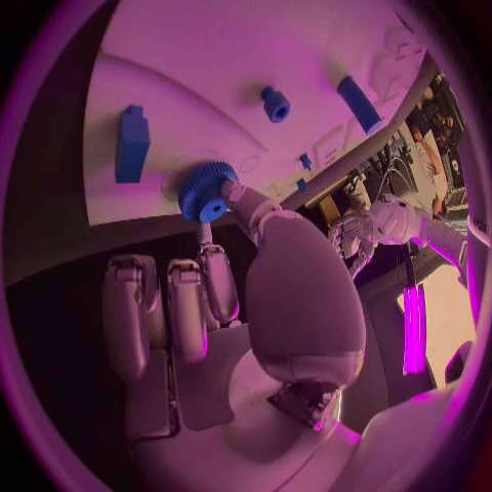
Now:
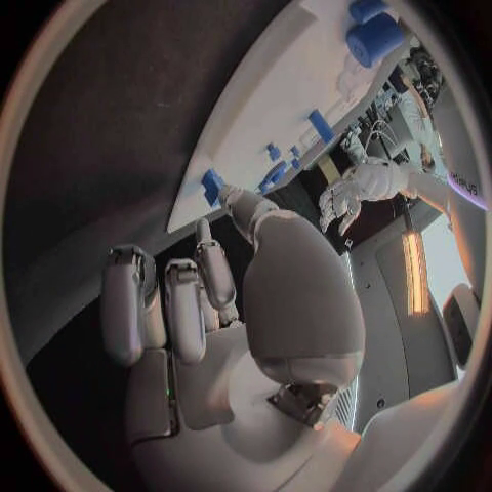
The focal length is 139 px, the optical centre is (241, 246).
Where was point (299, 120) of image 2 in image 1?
[325, 84]
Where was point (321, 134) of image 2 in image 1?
[357, 115]
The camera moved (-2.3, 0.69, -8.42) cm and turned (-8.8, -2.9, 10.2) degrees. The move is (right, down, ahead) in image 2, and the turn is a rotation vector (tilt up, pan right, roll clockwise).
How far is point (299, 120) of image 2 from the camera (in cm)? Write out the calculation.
In image 1: (325, 84)
Lens distortion: too large to triangulate
Depth ≈ 12.8 cm
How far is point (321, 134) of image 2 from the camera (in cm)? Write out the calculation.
In image 1: (357, 115)
Lens distortion: too large to triangulate
Depth ≈ 12.9 cm
